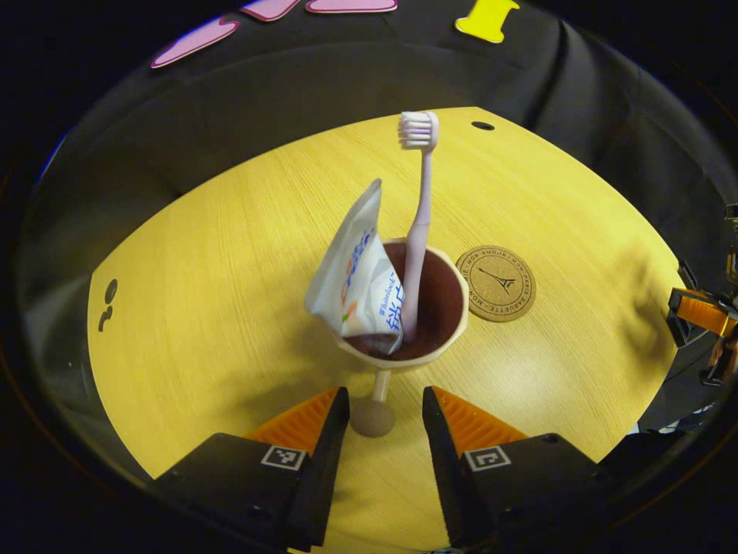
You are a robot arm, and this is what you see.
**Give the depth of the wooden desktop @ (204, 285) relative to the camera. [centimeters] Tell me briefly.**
The wooden desktop @ (204, 285) lies at roughly 24.4 centimeters from the camera.

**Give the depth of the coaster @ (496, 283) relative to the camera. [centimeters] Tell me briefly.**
The coaster @ (496, 283) lies at roughly 21.7 centimeters from the camera.

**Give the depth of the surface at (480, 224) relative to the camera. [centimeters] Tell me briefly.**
The surface at (480, 224) lies at roughly 25.5 centimeters from the camera.

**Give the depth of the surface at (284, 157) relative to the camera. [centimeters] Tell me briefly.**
The surface at (284, 157) lies at roughly 35.2 centimeters from the camera.

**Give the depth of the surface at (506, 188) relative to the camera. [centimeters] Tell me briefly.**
The surface at (506, 188) lies at roughly 28.4 centimeters from the camera.

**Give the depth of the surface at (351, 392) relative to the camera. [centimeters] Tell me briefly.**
The surface at (351, 392) lies at roughly 18.1 centimeters from the camera.

